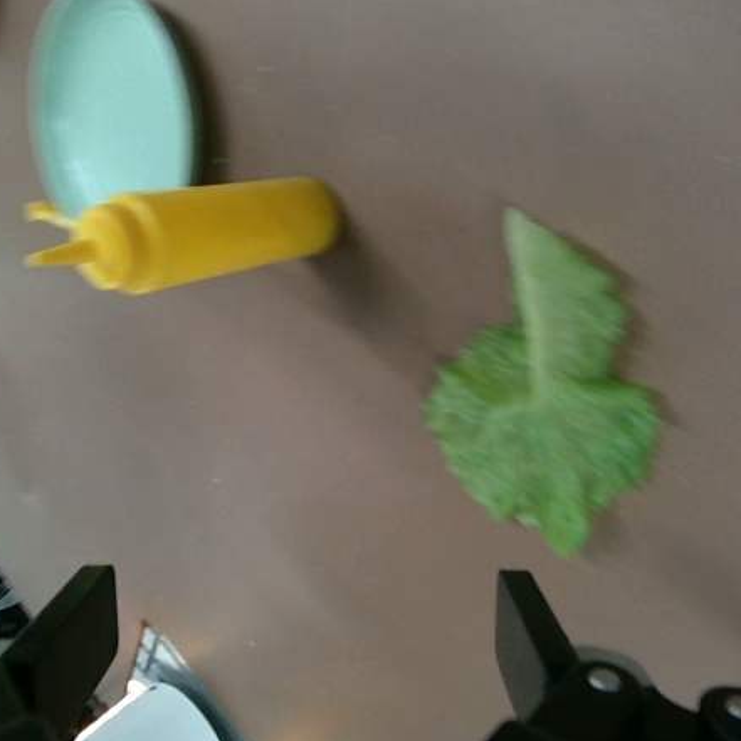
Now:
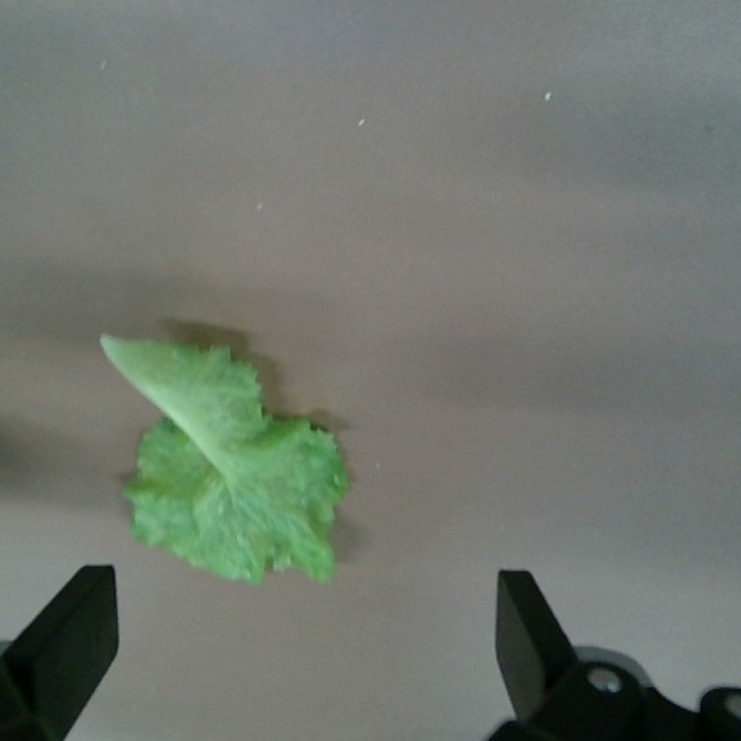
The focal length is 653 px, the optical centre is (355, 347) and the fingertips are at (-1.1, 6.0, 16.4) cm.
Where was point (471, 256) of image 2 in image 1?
out of view
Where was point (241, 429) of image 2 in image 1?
[577, 362]
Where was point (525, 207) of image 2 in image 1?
out of view
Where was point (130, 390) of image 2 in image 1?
[497, 278]
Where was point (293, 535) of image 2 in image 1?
[561, 489]
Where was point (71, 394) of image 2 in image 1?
[445, 261]
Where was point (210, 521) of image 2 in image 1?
[492, 434]
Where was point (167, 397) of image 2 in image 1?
[532, 290]
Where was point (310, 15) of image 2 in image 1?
out of view
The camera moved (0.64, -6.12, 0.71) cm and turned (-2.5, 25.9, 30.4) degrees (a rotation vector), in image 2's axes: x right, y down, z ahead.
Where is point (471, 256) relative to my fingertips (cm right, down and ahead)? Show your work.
In image 1: out of view, so can't triangulate
Depth ≈ 28.1 cm
Right of the camera = (x - centre x) * depth / focal length = (471 - 355) * 28.1 / 653 = 5.0 cm
Down from the camera = (y - centre y) * depth / focal length = (256 - 347) * 28.1 / 653 = -3.9 cm
From the fingertips = (right, down, depth) - fingertips = (5.0, -3.9, 28.1) - (-1.1, 6.0, 16.4) = (6.1, -9.9, 11.7) cm
Would closing now pinch that exact spot? no
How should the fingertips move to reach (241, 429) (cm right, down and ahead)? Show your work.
In image 1: (577, 362)
Lens distortion: small
With the camera's turn undone = (577, 362) rotated by (2.5, -25.9, -30.4) degrees = (258, 300)
Disparity in y = 300 - 429 = -129 px
Pixels from centre = 300 - 347 = -47 px
Depth = (focal length * move down - pixels from centre * move ahead) / disparity = (653 * (-6.12) - (-47) * 0.71) / (-129) = (-3996.36 - (-33.37)) / (-129) = -3962.99 / (-129) = 30.7 cm
Right of the camera = (x - centre x) * depth / focal length = (241 - 355) * 30.7 / 653 = -5.4 cm
Down from the camera = (y - centre y) * depth / focal length = (429 - 347) * 30.7 / 653 = 3.9 cm
From the fingertips = (right, down, depth) - fingertips = (-5.4, 3.9, 30.7) - (-1.1, 6.0, 16.4) = (-4.3, -2.1, 14.3) cm
Would closing now pinch that exact spot? no
